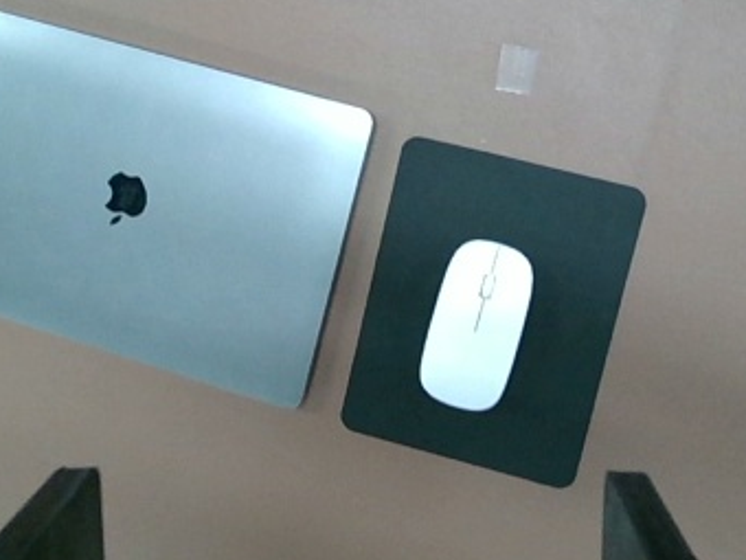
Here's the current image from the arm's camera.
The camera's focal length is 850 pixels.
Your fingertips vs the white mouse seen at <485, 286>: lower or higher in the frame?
The fingertips are lower in the frame.
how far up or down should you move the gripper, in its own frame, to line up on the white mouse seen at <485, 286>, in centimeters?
Move 4.9 centimeters down.
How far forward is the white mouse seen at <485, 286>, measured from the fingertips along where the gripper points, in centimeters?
Roughly 39.3 centimeters ahead of the tips.
